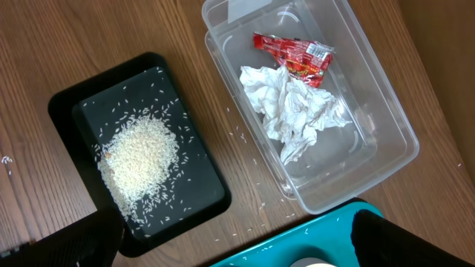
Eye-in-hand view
Would a rightward sideways sweep of the gripper, in the camera's view, be the direction that could clip the red shiny snack wrapper? Format: JSON
=> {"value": "yes"}
If the gripper closed right now aiming at the red shiny snack wrapper, on which side of the gripper, from the camera's view, would the red shiny snack wrapper be left behind, left or right? Format: JSON
=> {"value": "right"}
